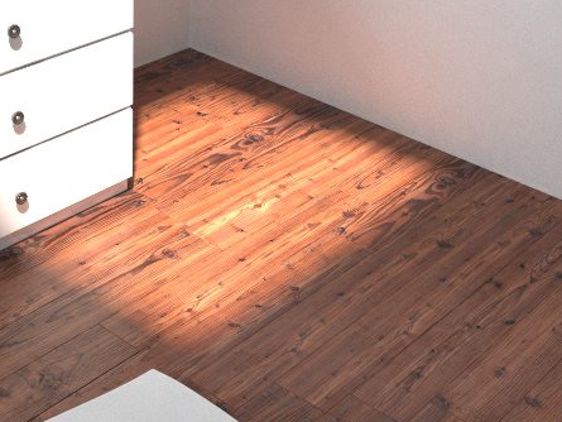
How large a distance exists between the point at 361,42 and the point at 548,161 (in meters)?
0.67

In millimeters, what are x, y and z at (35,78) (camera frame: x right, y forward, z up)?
(-561, 2500, 303)

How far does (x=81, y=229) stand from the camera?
2.78 m

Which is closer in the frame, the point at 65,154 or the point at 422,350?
the point at 422,350

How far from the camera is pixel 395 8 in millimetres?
3162

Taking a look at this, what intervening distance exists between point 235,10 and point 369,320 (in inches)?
56.2

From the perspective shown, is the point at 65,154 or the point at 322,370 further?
the point at 65,154

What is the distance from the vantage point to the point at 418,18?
3.12 meters

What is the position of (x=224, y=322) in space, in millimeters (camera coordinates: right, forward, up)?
(-127, 2493, -244)

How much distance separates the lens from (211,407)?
2.24 meters

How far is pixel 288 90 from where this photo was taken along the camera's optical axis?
11.6ft

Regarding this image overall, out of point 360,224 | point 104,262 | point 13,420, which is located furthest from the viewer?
point 360,224

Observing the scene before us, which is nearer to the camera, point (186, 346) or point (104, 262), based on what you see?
point (186, 346)

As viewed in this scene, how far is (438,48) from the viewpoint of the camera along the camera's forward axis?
3120 mm

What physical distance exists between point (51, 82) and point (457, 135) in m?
1.24

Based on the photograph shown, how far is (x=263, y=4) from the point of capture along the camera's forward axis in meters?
3.49

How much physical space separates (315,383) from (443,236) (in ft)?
2.24

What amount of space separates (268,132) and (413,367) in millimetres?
1097

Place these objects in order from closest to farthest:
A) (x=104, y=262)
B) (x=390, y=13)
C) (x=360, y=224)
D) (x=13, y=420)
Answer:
(x=13, y=420) < (x=104, y=262) < (x=360, y=224) < (x=390, y=13)

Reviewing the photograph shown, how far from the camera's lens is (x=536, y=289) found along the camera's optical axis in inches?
105

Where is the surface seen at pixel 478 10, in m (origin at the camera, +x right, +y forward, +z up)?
(0.54, 2.99, 0.55)

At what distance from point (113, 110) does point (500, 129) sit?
1094 millimetres

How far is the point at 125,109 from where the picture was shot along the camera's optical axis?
2.79 meters
